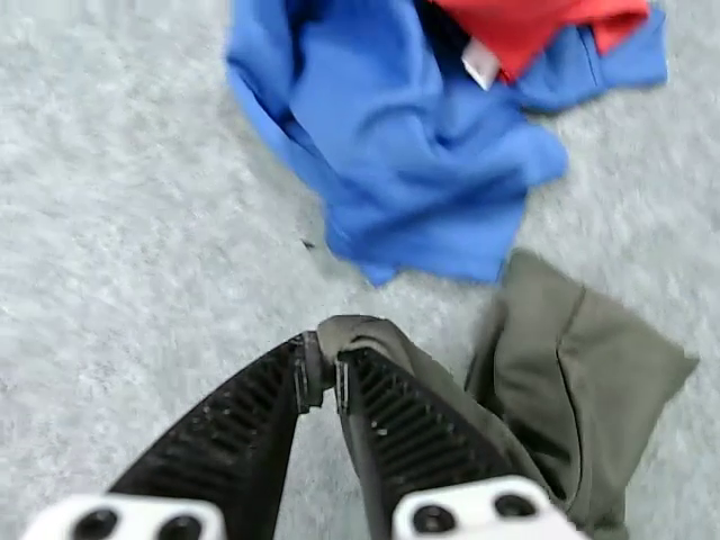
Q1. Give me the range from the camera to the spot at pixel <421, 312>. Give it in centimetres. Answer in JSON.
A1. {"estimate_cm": 26.9}

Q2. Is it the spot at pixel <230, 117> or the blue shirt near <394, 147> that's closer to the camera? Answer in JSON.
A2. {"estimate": "blue shirt near <394, 147>"}

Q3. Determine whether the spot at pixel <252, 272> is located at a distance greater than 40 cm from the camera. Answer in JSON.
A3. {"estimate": false}

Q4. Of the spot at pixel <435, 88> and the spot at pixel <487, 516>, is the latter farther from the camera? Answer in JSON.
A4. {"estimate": false}

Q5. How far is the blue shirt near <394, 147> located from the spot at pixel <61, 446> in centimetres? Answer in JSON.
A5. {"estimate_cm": 22.4}

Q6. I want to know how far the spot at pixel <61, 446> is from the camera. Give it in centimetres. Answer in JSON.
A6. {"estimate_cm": 26.3}

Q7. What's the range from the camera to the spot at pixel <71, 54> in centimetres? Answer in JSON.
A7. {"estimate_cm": 25.5}

